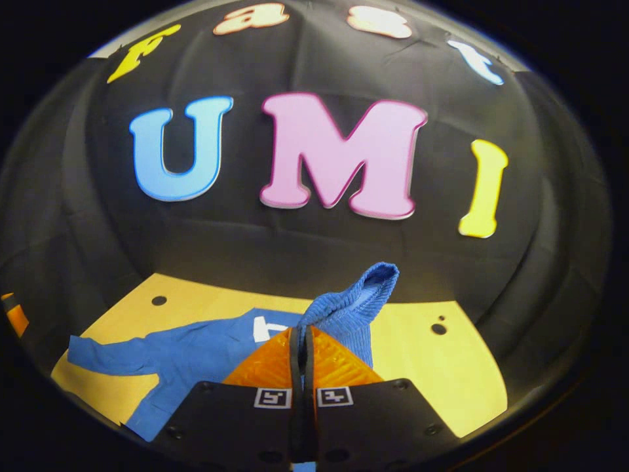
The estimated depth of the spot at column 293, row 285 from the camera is 24 inches.
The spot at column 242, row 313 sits 21 inches from the camera.
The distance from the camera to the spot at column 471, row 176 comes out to 17 inches.
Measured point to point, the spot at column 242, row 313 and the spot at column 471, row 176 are 30 inches apart.
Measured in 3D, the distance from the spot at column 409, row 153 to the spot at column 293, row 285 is 20 inches.
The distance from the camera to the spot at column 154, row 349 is 13 inches.
